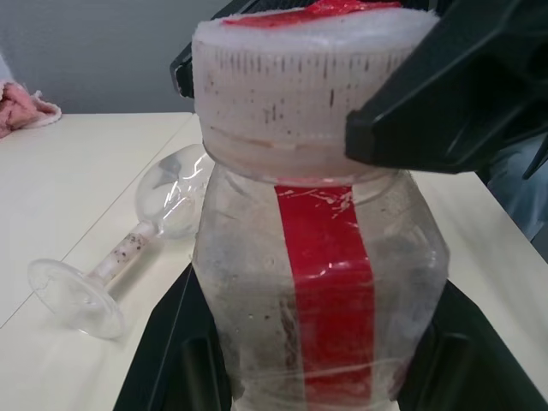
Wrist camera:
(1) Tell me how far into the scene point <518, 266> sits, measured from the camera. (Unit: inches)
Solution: 10.3
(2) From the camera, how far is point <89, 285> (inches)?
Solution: 8.5
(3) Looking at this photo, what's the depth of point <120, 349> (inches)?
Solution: 8.5
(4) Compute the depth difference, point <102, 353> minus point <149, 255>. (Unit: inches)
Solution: -2.9
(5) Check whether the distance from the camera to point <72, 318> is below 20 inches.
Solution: yes
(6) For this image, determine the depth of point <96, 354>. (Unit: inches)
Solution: 8.4
